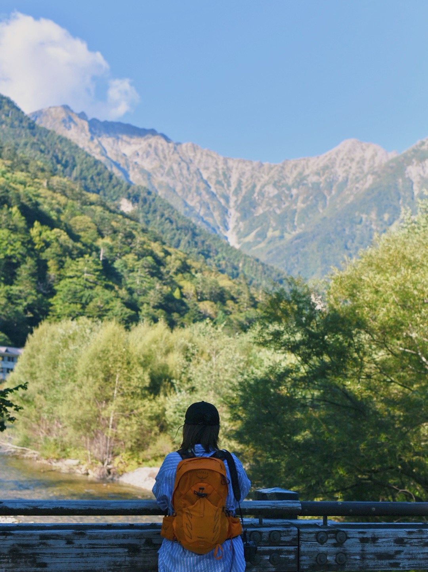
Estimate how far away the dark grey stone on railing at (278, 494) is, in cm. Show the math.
Edges: (254, 493), (298, 493)
True span ≈ 29.3 cm
Apparent span = 298 - 254 = 44 px
Focal length ≈ 500 px
Depth = focal length × true span / apparent span = 500 × 29.3 / 44 = 333.0 cm
